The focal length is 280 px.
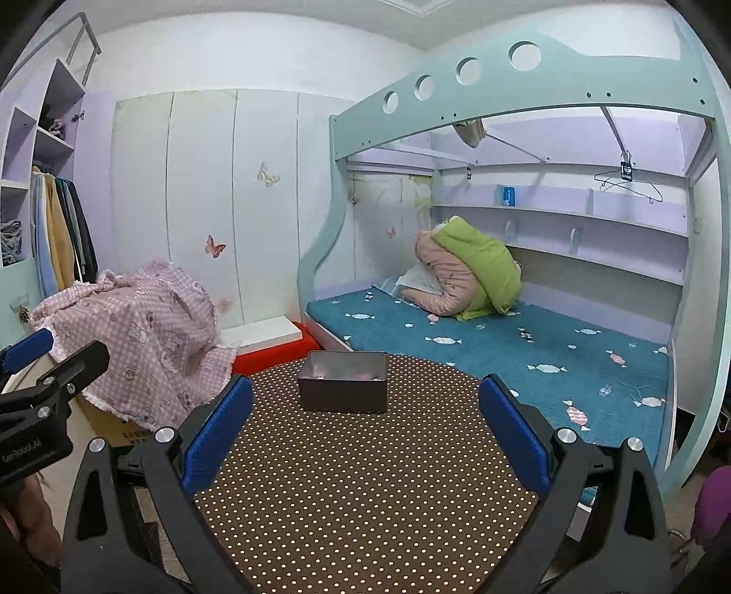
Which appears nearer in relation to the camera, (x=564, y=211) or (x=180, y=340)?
(x=180, y=340)

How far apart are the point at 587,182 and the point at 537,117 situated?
520mm

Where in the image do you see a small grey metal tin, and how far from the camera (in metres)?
(344,383), 0.420 metres

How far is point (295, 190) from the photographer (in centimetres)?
159.1

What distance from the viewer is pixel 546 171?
1.354m

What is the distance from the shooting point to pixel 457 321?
147.0 centimetres

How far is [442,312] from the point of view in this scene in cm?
151.4

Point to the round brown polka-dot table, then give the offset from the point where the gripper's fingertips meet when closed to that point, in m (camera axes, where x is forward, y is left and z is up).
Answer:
(366,466), offset (0.200, 0.000, -0.189)

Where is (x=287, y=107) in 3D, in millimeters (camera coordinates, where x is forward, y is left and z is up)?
(1401, 478, 1175)

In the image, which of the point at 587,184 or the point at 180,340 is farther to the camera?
the point at 587,184

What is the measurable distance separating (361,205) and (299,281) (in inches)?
25.82

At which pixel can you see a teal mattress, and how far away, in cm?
(503, 347), 115.7 cm

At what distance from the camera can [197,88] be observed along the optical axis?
107.5cm

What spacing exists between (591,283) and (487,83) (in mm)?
1235

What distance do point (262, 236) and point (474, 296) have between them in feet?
4.085

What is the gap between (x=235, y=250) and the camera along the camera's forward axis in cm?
149.3

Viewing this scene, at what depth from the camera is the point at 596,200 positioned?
1.104 metres

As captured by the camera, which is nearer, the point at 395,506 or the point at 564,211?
the point at 395,506

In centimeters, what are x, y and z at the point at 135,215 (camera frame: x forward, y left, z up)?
(110.4, 124.5, 44.8)

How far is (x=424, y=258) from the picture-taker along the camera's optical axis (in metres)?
1.670
